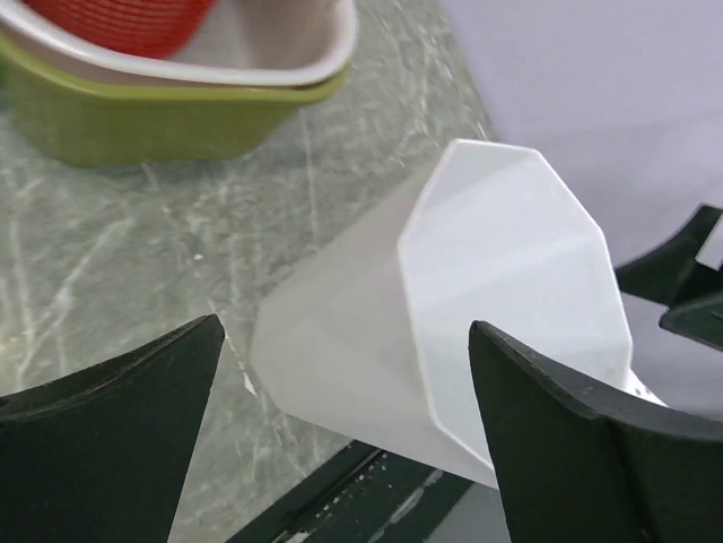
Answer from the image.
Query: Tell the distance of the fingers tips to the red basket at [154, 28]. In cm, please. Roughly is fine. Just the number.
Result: 39
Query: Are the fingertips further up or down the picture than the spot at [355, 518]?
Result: up
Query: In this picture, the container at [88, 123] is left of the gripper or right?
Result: left
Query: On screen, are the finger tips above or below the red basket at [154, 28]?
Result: below
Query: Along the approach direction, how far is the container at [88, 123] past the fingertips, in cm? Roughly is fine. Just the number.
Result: 20
